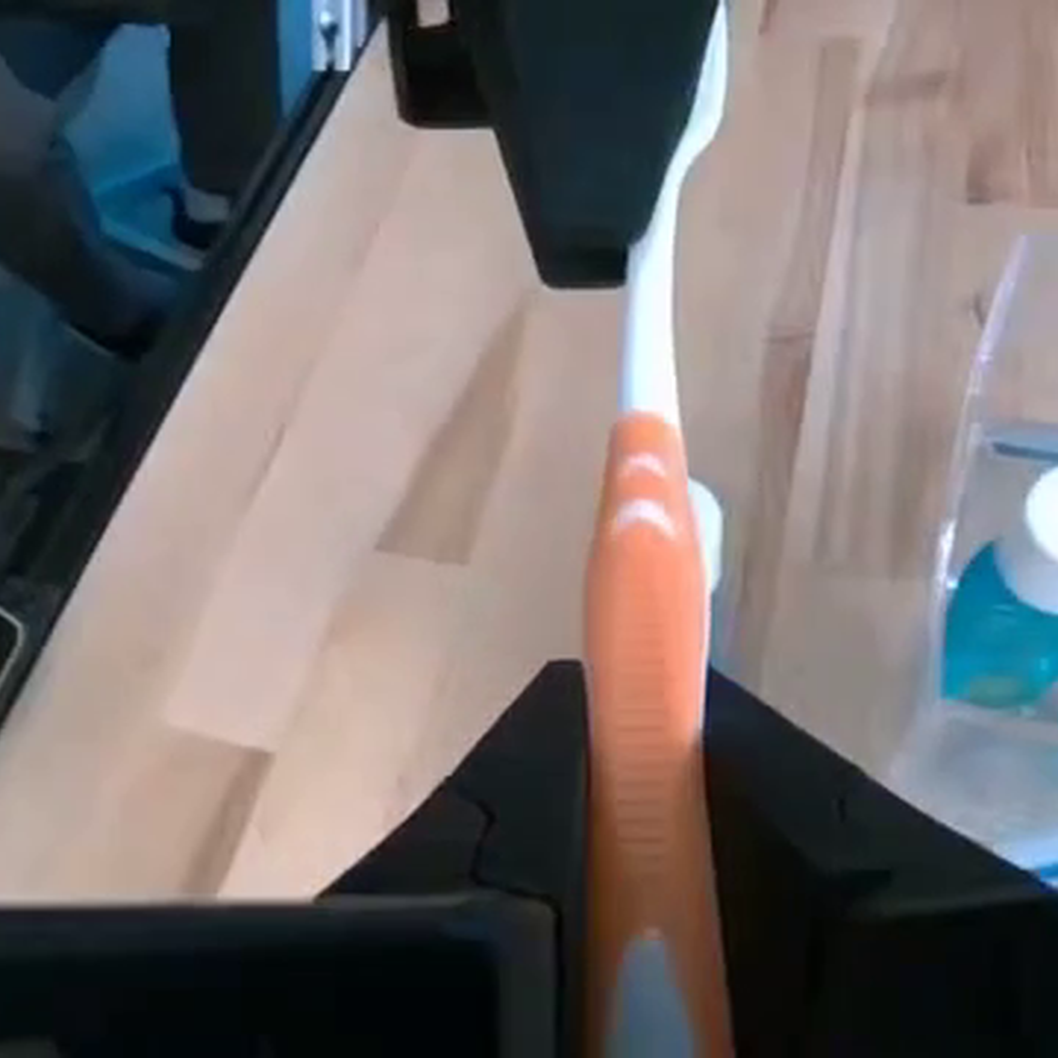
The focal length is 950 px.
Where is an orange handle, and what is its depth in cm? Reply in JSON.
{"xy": [650, 836], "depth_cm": 8.0}
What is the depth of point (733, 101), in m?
0.386
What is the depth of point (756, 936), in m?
0.070
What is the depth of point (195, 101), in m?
1.295
